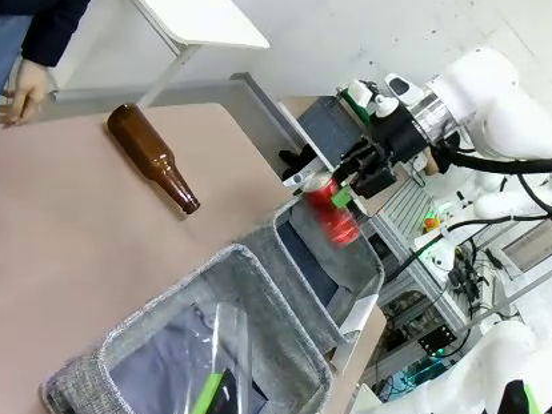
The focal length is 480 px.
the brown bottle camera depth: 67.2 cm
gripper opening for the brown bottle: 5.5 cm
